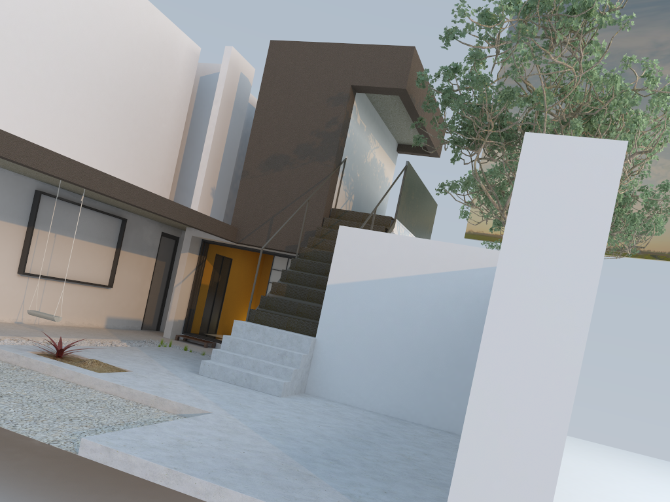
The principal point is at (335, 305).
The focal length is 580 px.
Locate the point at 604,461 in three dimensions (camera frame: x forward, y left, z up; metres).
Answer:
(11.81, -5.51, -3.20)

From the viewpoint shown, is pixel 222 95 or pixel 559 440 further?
pixel 222 95

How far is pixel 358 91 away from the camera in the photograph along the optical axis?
402 inches

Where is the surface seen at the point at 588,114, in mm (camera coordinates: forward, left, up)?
(7584, -3329, 2516)

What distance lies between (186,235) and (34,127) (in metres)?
3.39

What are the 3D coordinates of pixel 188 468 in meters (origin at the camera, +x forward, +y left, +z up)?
(3.57, 0.91, -1.01)

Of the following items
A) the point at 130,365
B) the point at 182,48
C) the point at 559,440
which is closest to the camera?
the point at 559,440

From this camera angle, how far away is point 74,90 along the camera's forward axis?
353 inches

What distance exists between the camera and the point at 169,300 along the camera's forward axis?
40.0 feet

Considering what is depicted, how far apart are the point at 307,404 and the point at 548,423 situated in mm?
4163

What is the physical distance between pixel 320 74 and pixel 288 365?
223 inches

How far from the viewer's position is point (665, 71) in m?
18.6

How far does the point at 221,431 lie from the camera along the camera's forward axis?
464 centimetres

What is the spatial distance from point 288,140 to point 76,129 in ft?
11.4

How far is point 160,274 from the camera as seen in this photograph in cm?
1191

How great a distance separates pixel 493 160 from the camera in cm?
962

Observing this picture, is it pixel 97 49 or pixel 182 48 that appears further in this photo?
pixel 182 48

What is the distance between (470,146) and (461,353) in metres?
3.80

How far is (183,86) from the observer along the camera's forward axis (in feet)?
37.2

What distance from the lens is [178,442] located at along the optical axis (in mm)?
4096

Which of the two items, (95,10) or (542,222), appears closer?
(542,222)

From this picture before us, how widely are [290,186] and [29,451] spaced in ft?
20.6

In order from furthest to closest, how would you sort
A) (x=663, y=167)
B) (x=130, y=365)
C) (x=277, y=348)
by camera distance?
(x=663, y=167) > (x=277, y=348) > (x=130, y=365)
